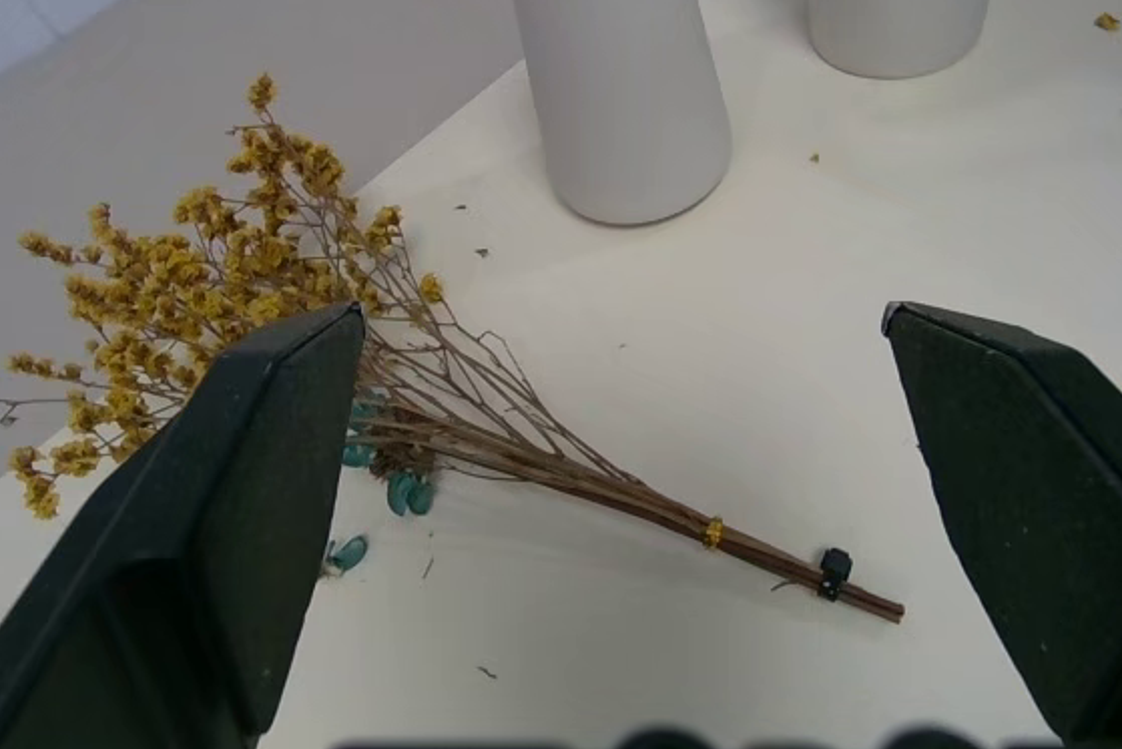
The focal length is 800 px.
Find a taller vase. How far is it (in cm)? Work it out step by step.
Pixel: (633, 119)
Opposite edges: (525, 47), (696, 4)
Size in the image = √((696 − 525)² + (47 − 4)²) = 176 px
Physical size ≈ 6.6 cm
Distance from the camera = focal length × physical size / size in the image = 800 × 6.6 / 176 = 30.0 cm
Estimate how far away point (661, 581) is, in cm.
24.4
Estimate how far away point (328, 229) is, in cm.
34.8
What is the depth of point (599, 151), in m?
0.312
